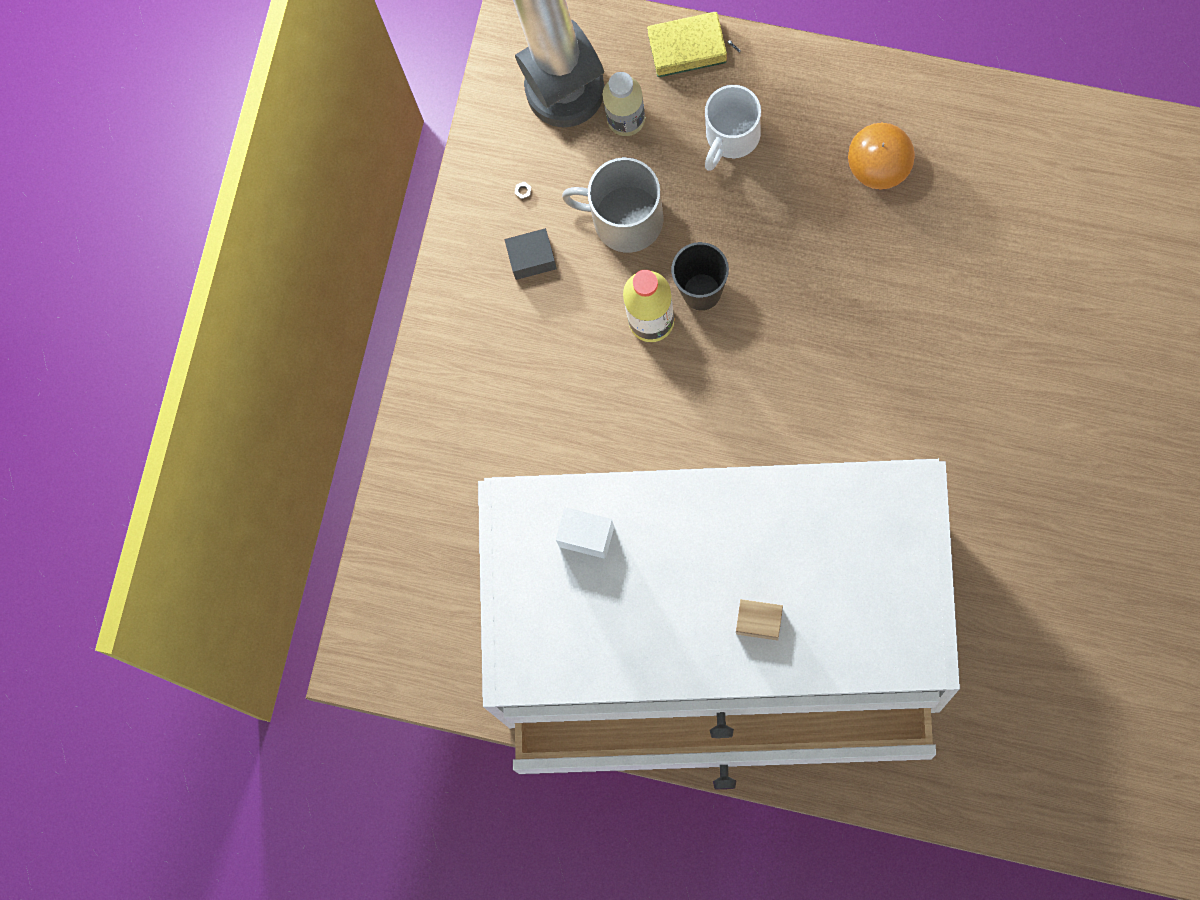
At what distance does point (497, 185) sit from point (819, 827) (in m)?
1.167

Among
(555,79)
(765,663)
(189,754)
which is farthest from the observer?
(189,754)

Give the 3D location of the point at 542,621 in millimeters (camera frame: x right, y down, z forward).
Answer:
(-65, 193, 2652)

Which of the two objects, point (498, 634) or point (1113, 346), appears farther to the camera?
point (1113, 346)

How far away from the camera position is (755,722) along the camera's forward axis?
279.5 cm

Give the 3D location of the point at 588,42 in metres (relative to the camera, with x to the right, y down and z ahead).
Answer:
(-0.014, -0.510, 2.950)

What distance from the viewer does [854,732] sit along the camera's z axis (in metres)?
2.785

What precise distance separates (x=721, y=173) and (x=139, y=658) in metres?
0.961

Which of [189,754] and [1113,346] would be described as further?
[189,754]

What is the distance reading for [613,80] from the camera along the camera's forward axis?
2.945m

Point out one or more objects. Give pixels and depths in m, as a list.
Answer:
- cup (700, 274): 3.017 m
- block (530, 254): 3.000 m

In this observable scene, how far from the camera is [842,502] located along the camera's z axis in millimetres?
2658

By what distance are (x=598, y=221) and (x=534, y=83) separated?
0.193 m

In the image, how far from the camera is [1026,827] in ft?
9.373

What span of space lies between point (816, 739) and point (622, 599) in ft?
1.046

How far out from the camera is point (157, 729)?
3699 millimetres

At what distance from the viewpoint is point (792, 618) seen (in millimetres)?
2635

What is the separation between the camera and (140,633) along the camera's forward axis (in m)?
2.879
